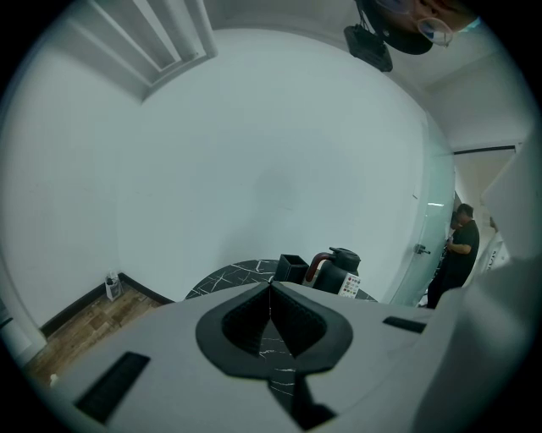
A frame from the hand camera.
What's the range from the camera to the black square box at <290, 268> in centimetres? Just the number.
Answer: 43.2
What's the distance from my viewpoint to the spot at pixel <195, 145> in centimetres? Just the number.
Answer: 61.6
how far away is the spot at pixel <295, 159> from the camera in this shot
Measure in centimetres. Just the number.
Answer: 65.3
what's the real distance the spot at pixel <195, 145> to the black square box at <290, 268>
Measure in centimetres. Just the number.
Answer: 80.1
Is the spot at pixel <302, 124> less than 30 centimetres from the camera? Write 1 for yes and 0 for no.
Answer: 0
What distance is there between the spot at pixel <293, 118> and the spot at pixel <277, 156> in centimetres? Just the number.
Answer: 25.7
